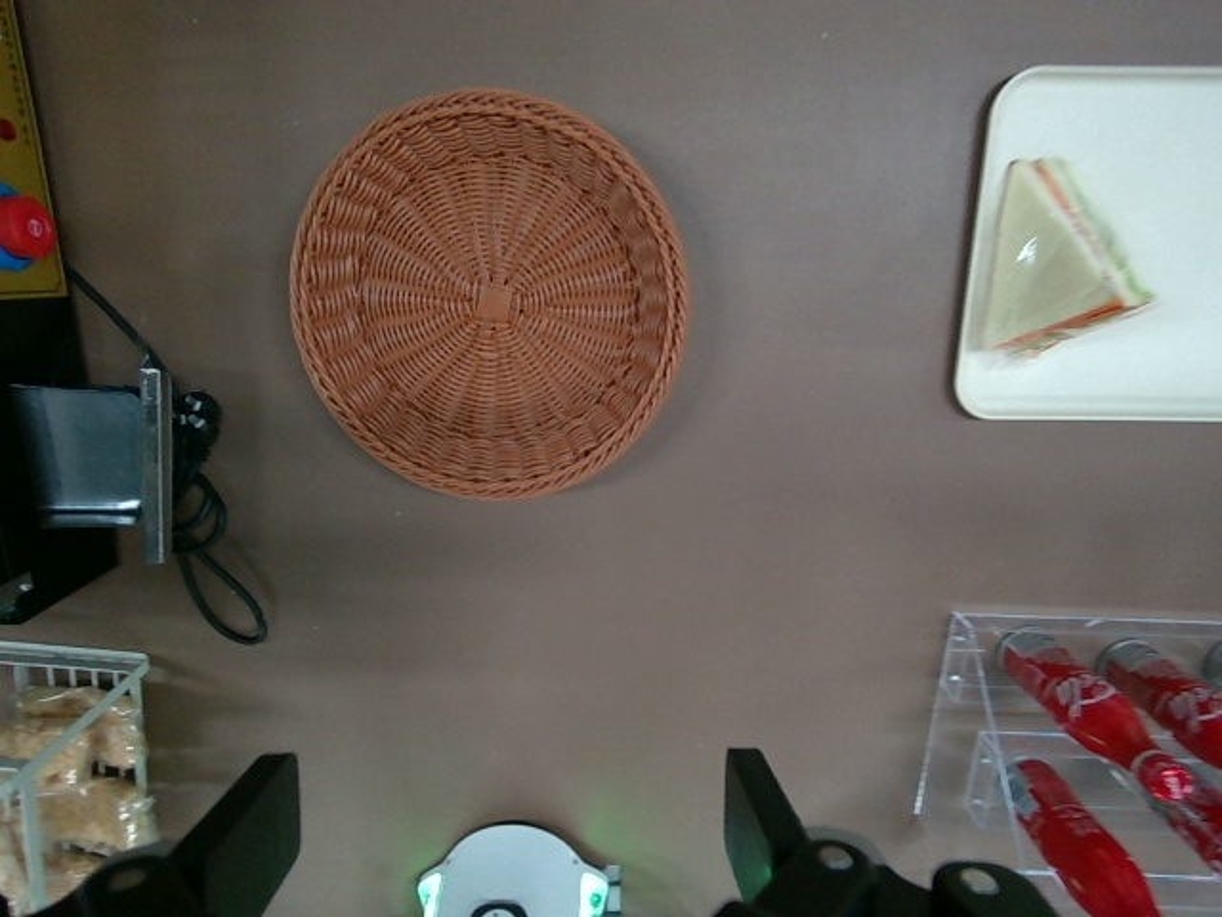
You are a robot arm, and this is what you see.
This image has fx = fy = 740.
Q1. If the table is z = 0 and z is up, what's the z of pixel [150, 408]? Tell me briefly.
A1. It's 75 mm up.

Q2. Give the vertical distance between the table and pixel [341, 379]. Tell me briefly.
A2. It's 42 mm up.

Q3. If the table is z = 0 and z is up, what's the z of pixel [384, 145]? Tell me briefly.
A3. Its height is 46 mm.

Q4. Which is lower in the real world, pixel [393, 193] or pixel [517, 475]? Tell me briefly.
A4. Pixel [393, 193] is lower.

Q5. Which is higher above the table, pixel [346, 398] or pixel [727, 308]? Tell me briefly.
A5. It's pixel [346, 398].

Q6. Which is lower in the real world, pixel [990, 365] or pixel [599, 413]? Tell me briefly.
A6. It's pixel [990, 365].

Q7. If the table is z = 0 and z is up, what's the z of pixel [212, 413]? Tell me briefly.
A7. Its height is 19 mm.

